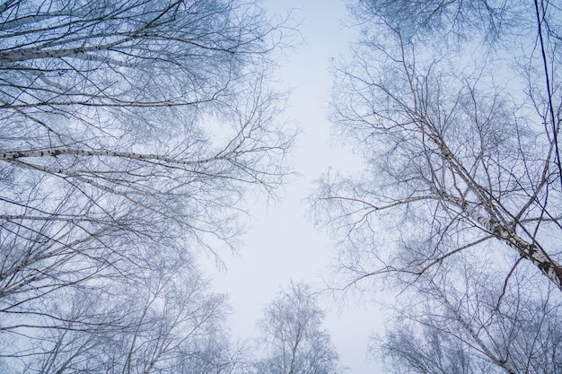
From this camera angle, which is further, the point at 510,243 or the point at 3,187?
the point at 3,187

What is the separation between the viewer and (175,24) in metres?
2.49

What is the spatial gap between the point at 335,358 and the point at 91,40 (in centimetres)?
1268

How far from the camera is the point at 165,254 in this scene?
364 centimetres

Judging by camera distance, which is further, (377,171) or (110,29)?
(377,171)

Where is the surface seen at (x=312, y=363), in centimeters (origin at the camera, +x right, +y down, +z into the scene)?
(129, 715, 998)

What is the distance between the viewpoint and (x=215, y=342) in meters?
10.5

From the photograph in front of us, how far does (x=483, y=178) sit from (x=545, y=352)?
8.31 ft

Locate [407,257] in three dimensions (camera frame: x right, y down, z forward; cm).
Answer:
(292, 164, 571)

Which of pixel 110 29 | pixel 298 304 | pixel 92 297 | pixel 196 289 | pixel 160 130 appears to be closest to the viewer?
pixel 110 29

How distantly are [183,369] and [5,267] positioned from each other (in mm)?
8055

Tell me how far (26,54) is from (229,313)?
8986 mm

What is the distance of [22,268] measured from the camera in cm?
226

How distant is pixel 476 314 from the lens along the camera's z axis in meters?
3.20

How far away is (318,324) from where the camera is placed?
1116cm

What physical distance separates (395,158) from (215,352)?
948cm

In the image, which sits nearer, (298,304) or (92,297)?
(92,297)

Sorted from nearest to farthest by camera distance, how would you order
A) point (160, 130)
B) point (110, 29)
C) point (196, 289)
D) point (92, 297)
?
1. point (110, 29)
2. point (160, 130)
3. point (92, 297)
4. point (196, 289)

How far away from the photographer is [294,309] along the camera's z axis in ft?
36.4

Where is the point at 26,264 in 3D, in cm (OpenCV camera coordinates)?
(-250, 76, 243)

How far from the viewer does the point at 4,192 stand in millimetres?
2768

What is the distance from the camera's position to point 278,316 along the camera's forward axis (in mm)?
11062

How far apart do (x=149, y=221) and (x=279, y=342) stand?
10.4 metres
